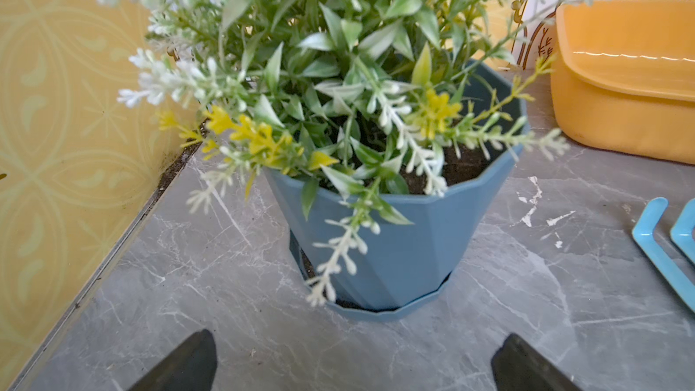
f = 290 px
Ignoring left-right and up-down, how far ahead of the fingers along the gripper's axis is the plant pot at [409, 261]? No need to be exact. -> 4cm
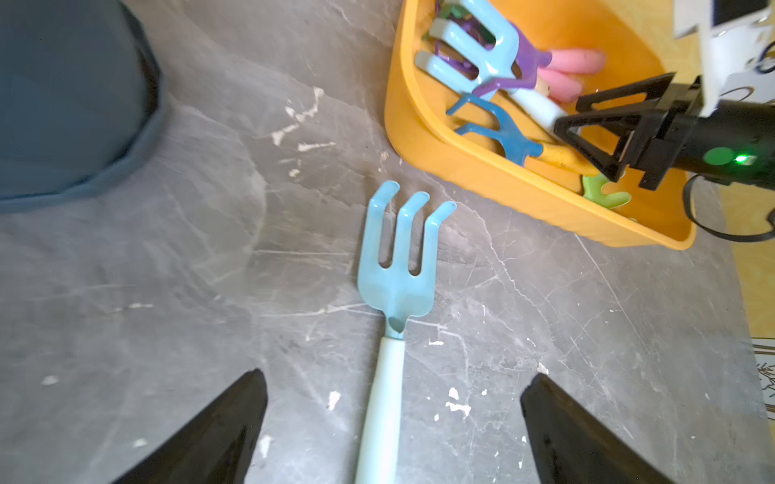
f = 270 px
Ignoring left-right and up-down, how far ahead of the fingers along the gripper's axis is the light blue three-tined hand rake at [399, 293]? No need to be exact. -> 10cm
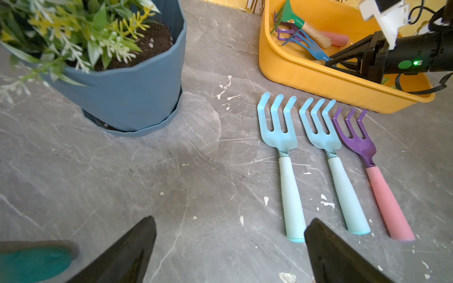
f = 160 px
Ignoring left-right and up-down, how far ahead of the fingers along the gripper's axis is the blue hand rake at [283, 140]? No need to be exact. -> 17cm
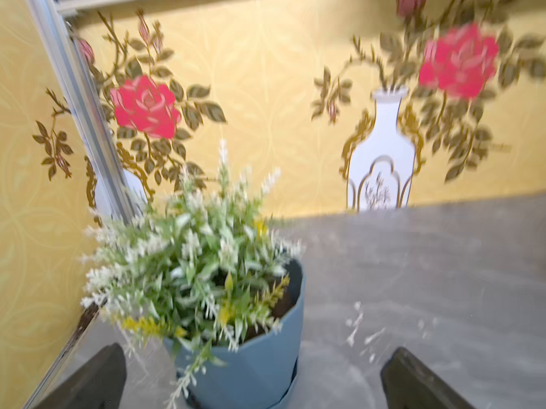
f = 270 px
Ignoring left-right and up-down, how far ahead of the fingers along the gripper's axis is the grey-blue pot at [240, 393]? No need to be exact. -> 7cm
